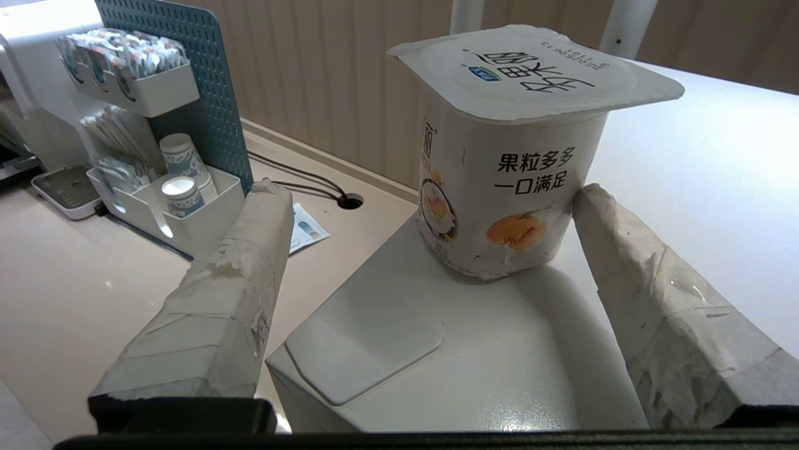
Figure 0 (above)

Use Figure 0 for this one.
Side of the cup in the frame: left.
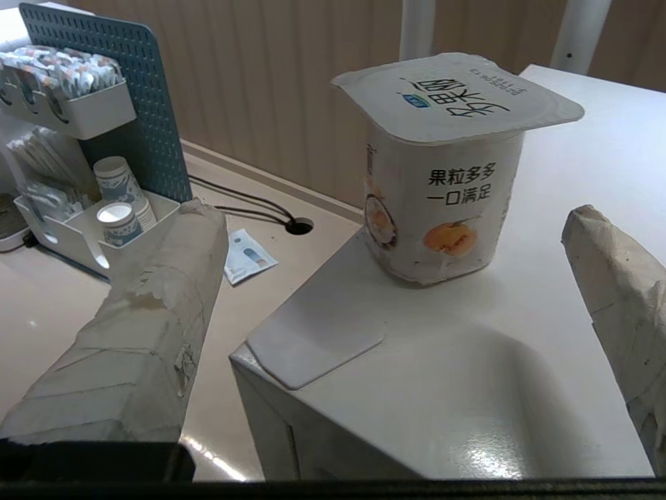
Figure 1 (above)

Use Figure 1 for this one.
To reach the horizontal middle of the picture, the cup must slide right.
